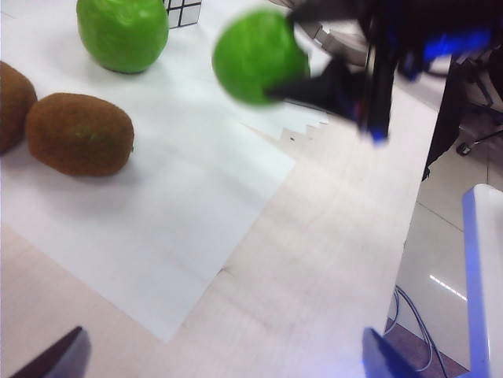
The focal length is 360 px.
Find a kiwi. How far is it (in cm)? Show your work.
Pixel: (79, 134)
Endpoints: (75, 174), (83, 95)
Span in pixels = sqrt((83 - 75)^2 + (174 - 95)^2) = 79 px
Real span: about 5.6 cm
Distance = focal length * real span / span in pixels = 360 * 5.6 / 79 = 25.5 cm
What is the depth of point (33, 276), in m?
0.225
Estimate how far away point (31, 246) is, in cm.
23.4
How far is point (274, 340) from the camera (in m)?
0.254
